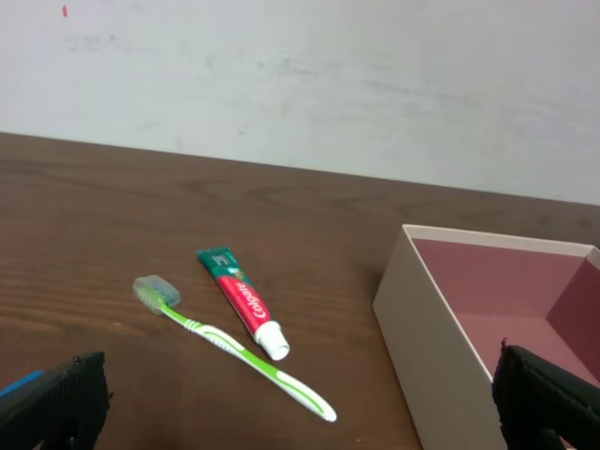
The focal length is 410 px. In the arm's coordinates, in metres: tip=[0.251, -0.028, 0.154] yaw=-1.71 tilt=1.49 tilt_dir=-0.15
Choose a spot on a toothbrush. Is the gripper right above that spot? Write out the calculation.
Toothbrush: at (158, 294)
Where the gripper would land: below the picture
Error right in the picture ≈ -0.079 m
Error up in the picture ≈ 0.187 m
Picture right, in the arm's axes = (cos(yaw), sin(yaw)) = (cos(-1.71), sin(-1.71)) = (-0.139, -0.990)
Picture up, in the arm's axes = (-sin(yaw), cos(yaw)) = (0.990, -0.139)
Move = error right * picture right + error up * picture up = -0.079 * (-0.139, -0.990) + 0.187 * (0.990, -0.139) = (0.196, 0.052) m
Target = tip + move = (0.251, -0.028) + (0.196, 0.052) = (0.447, 0.024) m
Distance to move = sqrt(0.196^2 + 0.052^2) = 0.203 m
Lined up (within 0.02 m)? 0.203 >= 0.02, so no
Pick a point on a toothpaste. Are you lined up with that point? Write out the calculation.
Toothpaste: at (219, 261)
Where the gripper would land: below the picture
Error right in the picture ≈ -0.038 m
Error up in the picture ≈ 0.241 m
Picture right, in the arm's axes = (cos(yaw), sin(yaw)) = (cos(-1.71), sin(-1.71)) = (-0.139, -0.990)
Picture up, in the arm's axes = (-sin(yaw), cos(yaw)) = (0.990, -0.139)
Move = error right * picture right + error up * picture up = -0.038 * (-0.139, -0.990) + 0.241 * (0.990, -0.139) = (0.244, 0.004) m
Target = tip + move = (0.251, -0.028) + (0.244, 0.004) = (0.495, -0.024) m
Distance to move = sqrt(0.244^2 + 0.004^2) = 0.244 m
Lined up (within 0.02 m)? 0.244 >= 0.02, so no
